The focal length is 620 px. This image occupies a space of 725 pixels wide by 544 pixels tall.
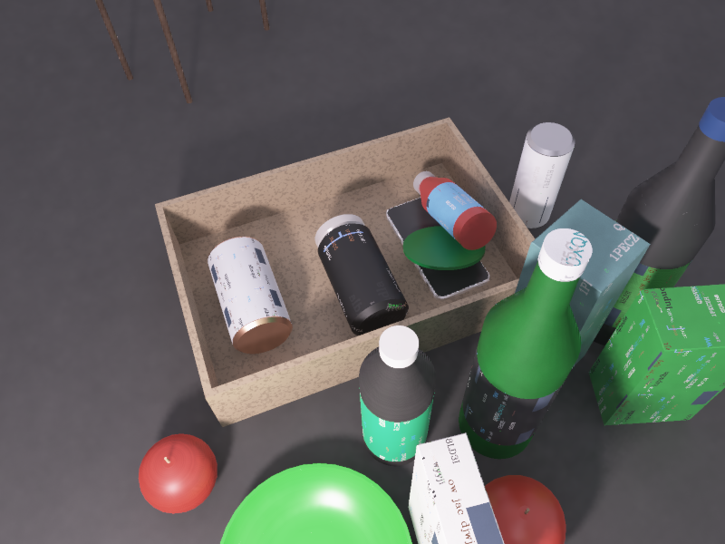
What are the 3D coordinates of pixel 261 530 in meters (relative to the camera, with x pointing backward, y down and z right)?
(-0.572, 0.240, -0.094)

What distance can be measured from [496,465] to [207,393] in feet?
0.955

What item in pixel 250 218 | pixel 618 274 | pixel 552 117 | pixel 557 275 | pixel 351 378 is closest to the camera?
pixel 557 275

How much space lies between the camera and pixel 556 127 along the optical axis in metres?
0.690

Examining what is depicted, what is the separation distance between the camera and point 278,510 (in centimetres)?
58.2

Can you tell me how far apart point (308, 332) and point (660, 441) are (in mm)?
383

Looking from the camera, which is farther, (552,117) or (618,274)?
(552,117)

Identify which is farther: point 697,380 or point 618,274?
point 697,380

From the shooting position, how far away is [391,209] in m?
0.788

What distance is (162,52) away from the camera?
1.007m

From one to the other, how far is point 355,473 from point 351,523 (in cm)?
4.8

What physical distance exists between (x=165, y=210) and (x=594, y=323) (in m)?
0.485

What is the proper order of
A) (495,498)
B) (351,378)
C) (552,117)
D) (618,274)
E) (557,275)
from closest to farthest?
(557,275) < (618,274) < (495,498) < (351,378) < (552,117)

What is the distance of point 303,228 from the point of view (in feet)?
2.578

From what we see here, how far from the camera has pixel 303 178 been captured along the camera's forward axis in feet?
2.514

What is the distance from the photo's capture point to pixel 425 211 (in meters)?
0.785

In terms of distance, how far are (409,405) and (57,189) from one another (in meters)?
0.609

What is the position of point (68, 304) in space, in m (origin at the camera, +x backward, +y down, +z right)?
(-0.733, 0.038, -0.350)

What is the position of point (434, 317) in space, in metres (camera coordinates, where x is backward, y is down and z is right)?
(-0.627, 0.047, 0.073)

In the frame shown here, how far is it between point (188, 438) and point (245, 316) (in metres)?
0.131

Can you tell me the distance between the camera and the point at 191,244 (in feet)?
2.545

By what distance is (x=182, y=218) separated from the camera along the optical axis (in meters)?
0.744
